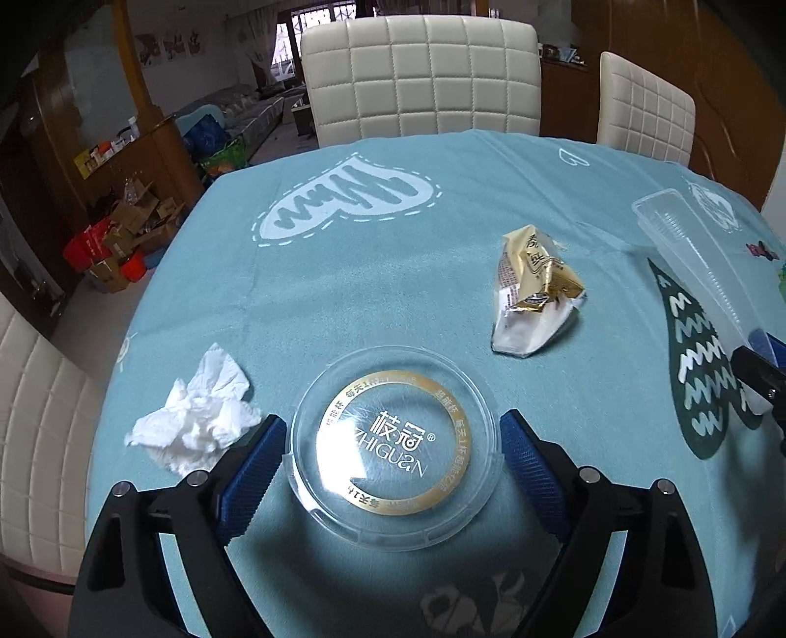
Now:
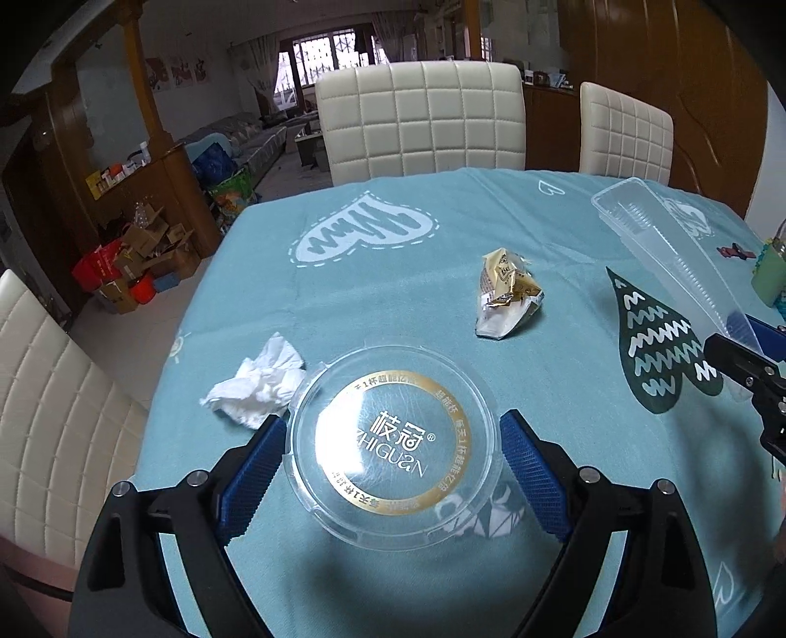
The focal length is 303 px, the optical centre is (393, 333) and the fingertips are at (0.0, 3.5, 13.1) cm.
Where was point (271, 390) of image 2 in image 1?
[203, 432]
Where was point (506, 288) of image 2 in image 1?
[538, 284]
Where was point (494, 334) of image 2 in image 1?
[518, 350]
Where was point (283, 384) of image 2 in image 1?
[219, 420]
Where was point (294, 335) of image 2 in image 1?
[244, 342]
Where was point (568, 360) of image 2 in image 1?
[612, 389]
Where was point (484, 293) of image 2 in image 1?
[503, 287]
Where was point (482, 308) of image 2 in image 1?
[502, 312]
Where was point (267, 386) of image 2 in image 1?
[196, 426]
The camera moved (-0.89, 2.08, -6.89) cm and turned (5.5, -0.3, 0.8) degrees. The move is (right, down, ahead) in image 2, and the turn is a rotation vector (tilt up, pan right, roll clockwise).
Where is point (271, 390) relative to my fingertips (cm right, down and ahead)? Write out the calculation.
Match in image 1: (203, 432)
Lens distortion: too large to triangulate
Depth by eye ~ 17.7 cm
Right of the camera ~ -7.6 cm
Down from the camera ~ 3.6 cm
From the fingertips = (right, down, depth) - fingertips = (-7.6, 3.6, 17.7) - (0.0, 3.5, 13.1) = (-7.6, 0.1, 4.6) cm
Between the fingers? no
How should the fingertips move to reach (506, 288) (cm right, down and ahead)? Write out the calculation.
Match in image 1: (538, 284)
Lens distortion: too large to triangulate
Depth by eye ~ 20.7 cm
Right of the camera ~ 8.2 cm
Down from the camera ~ -3.3 cm
From the fingertips = (right, down, depth) - fingertips = (8.2, -3.3, 20.7) - (0.0, 3.5, 13.1) = (8.2, -6.8, 7.6) cm
Between the fingers? no
